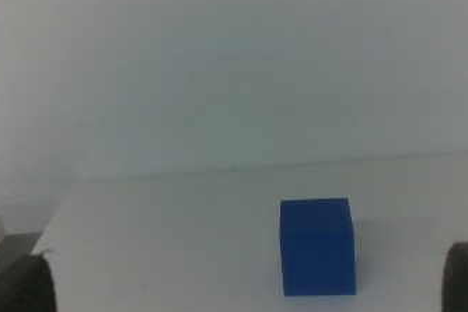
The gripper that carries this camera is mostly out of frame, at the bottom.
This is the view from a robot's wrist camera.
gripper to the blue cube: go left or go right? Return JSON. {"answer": "right"}
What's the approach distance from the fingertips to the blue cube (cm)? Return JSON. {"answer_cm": 28.9}
